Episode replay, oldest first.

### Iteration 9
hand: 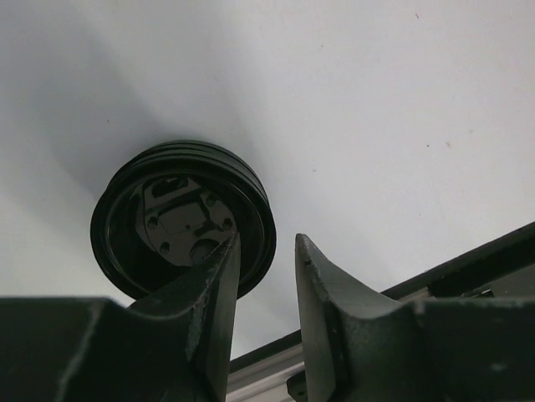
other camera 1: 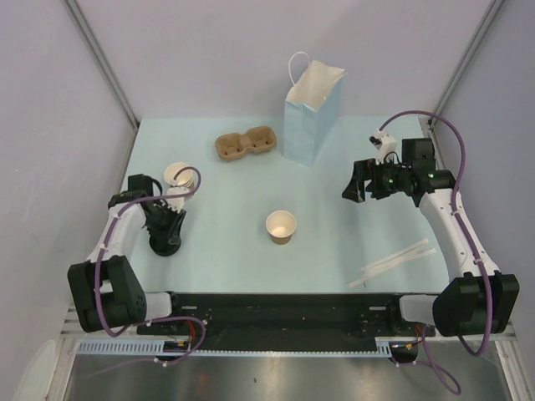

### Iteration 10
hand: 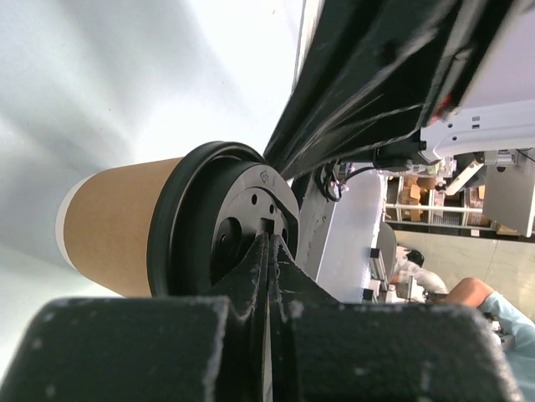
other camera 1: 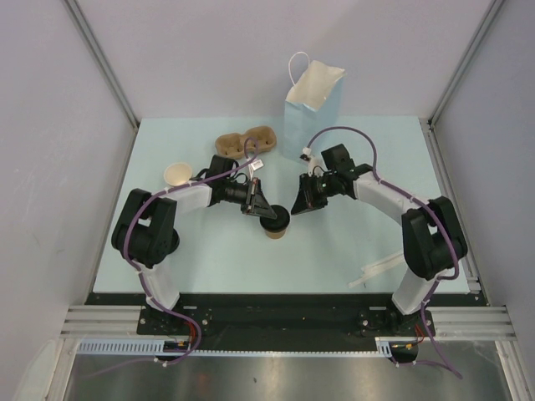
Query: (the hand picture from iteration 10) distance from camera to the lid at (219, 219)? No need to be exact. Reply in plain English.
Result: Somewhere near 12 centimeters.
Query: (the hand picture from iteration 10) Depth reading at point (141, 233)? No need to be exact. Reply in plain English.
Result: Its depth is about 12 centimeters.
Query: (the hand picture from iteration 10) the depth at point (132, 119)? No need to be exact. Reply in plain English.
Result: About 20 centimeters from the camera.
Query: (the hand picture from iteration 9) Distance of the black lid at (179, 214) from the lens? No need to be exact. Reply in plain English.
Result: I'd say 18 centimeters.
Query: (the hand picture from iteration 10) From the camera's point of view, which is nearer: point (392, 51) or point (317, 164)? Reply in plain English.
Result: Point (392, 51) is in front.
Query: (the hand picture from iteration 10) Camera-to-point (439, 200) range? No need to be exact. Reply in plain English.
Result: Around 395 centimeters.
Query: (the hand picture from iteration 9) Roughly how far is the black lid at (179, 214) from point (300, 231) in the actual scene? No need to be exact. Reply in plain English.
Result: Looks like 8 centimeters.
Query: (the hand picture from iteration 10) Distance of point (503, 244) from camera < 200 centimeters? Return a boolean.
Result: false
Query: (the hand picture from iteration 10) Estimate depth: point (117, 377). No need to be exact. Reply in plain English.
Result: It's 3 centimeters away.
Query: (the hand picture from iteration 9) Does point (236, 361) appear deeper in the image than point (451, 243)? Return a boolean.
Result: true
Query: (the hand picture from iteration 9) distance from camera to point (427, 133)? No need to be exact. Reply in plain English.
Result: Around 20 centimeters.
